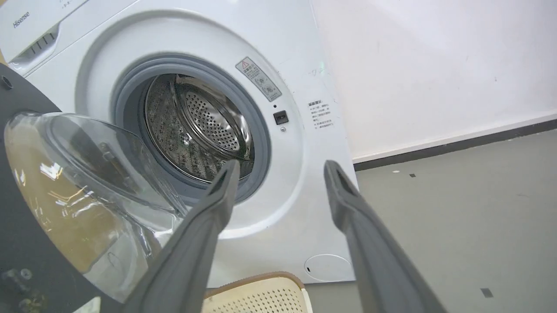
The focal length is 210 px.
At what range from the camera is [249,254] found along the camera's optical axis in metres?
0.539

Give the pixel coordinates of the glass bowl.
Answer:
[87, 187]

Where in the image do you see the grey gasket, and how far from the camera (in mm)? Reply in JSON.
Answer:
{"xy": [261, 143], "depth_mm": 401}

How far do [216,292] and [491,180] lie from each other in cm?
87.6

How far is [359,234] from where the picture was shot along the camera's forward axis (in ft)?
0.241

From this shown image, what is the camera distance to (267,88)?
349mm

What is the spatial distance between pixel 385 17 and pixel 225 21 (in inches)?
23.79

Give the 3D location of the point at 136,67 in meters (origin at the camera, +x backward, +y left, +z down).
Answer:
(-0.370, 0.247, -0.155)

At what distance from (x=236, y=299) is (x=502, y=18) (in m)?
1.110

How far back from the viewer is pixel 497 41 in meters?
0.634

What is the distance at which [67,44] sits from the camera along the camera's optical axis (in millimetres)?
353

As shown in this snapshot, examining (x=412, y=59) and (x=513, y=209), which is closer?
(x=513, y=209)

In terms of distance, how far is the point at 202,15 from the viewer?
298 mm

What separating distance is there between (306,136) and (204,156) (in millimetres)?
547

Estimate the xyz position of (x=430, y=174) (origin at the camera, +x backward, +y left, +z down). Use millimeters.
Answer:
(-777, -568, 72)

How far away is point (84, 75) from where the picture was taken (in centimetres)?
38.6

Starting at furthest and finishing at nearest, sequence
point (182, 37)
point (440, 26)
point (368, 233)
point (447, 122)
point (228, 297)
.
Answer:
1. point (447, 122)
2. point (440, 26)
3. point (228, 297)
4. point (182, 37)
5. point (368, 233)

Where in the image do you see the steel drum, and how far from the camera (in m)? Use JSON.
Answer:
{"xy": [196, 125], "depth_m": 0.824}

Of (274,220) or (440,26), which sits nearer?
(274,220)

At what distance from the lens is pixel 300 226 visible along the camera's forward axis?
1.517 feet
